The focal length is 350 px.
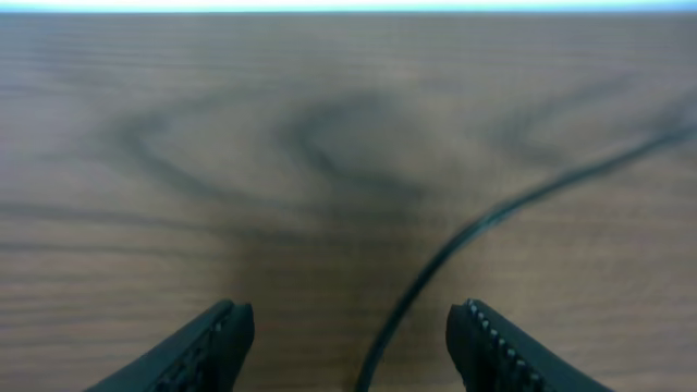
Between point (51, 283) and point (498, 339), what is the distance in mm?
173

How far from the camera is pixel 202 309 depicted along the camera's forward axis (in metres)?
0.145

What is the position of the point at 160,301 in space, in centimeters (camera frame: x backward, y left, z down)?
(-14.5, 7.9, 4.3)

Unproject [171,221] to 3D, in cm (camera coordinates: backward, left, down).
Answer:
(-16.1, 8.2, 1.1)

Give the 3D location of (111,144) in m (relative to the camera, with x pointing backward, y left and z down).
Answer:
(-0.177, 0.121, -0.026)

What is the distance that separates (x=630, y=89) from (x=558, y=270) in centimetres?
13.2

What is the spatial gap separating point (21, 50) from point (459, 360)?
0.275 metres

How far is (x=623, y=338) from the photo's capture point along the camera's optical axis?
0.147 metres

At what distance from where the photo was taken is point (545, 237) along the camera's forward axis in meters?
0.165

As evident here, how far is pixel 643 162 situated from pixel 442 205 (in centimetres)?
11.5

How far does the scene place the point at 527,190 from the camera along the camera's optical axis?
176 millimetres

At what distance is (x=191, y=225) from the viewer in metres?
0.160

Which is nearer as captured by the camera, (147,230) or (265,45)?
(147,230)

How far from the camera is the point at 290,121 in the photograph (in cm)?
18.8

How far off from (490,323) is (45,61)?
0.855 ft

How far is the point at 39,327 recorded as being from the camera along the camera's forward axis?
5.48 inches

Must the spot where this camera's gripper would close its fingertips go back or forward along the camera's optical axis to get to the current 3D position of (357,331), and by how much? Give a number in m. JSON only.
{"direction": "forward", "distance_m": 0.048}

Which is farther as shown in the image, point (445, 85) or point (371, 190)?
point (445, 85)

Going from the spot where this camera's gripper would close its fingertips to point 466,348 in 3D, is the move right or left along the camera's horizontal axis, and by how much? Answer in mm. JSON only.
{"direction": "right", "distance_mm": 30}

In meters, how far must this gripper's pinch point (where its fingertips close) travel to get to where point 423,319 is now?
0.062

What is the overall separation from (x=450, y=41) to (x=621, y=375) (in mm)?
192

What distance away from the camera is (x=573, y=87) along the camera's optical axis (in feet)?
0.682

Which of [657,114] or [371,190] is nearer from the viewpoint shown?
[371,190]

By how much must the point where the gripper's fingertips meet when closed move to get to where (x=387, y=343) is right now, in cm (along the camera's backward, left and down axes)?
(-4.7, -1.5, 2.5)

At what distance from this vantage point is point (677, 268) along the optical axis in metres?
0.161
